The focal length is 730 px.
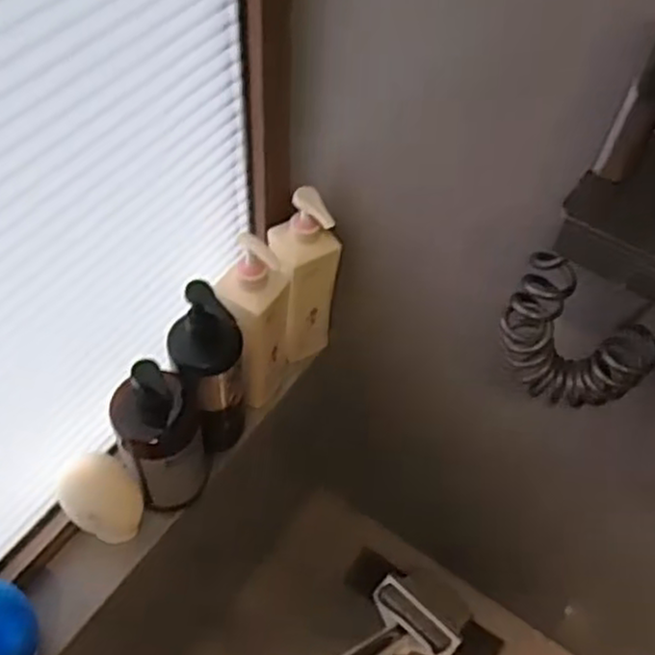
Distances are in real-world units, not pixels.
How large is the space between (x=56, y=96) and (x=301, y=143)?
15.29 inches

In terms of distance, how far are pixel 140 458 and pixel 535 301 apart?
1.438 ft

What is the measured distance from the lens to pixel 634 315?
644 mm

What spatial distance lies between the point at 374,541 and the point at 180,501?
666 millimetres

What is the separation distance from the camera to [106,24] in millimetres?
543

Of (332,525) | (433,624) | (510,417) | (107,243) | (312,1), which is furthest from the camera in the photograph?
(332,525)

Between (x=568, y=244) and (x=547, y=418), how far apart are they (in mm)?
784

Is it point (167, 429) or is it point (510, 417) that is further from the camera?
point (510, 417)

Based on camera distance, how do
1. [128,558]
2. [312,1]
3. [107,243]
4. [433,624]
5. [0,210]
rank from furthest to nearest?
1. [433,624]
2. [128,558]
3. [312,1]
4. [107,243]
5. [0,210]

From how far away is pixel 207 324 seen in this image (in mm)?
767

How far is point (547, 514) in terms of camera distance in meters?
1.34

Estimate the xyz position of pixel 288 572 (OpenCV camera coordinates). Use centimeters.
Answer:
(-7.4, 46.4, 138.1)

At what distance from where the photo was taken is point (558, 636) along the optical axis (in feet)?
4.59

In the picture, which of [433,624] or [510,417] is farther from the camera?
[510,417]

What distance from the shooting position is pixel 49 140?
55.0cm

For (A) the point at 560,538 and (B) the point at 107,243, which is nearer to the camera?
(B) the point at 107,243

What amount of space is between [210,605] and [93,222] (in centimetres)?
89.0

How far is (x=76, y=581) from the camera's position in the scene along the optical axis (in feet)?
2.82

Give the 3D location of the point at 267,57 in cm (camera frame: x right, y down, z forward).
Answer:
(-5.8, -26.2, 70.9)

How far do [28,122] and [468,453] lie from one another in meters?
1.02

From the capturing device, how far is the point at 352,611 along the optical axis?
1.39 metres

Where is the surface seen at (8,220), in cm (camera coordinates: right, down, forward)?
(-24.3, -8.2, 55.3)

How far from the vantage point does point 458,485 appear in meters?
1.38
